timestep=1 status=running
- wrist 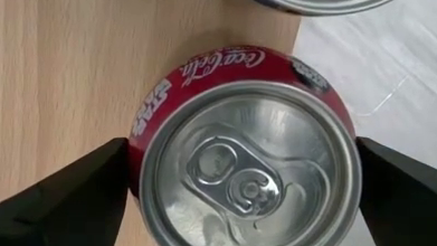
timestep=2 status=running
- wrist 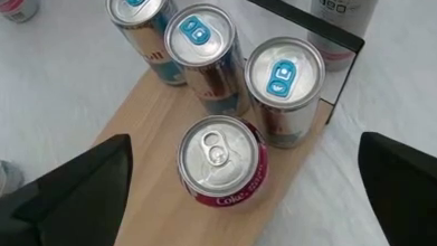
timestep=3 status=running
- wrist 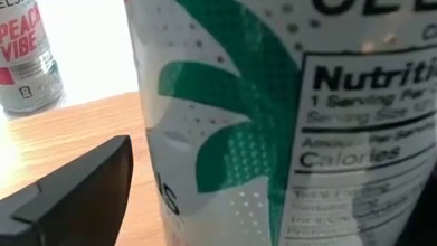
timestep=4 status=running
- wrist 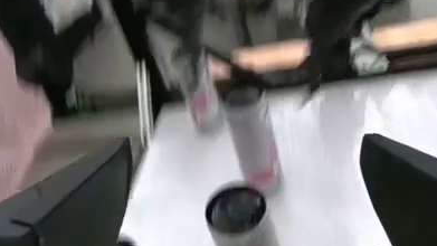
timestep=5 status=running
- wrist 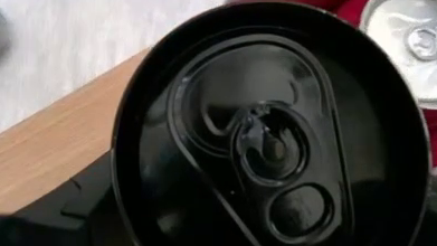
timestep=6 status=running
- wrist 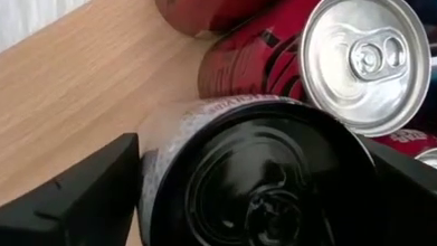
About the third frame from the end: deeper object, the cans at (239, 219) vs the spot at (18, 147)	The spot at (18, 147).
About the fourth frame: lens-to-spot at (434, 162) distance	0.09m.
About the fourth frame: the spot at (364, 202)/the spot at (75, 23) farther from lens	The spot at (75, 23).
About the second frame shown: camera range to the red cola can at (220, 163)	0.24m.
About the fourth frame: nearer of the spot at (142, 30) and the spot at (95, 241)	The spot at (95, 241).
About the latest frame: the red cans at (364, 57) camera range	0.13m.
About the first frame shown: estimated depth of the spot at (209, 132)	0.09m.
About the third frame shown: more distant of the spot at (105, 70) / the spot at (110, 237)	The spot at (105, 70).
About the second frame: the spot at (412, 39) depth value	0.41m.
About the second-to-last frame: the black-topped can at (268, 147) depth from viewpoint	0.07m.
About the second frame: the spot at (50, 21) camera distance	0.51m.
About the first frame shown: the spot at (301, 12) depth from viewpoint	0.07m.
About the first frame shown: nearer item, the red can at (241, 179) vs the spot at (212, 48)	The red can at (241, 179).
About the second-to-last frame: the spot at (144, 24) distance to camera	0.30m.
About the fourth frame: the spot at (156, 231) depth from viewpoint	0.53m.
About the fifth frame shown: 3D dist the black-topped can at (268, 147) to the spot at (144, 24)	0.25m.
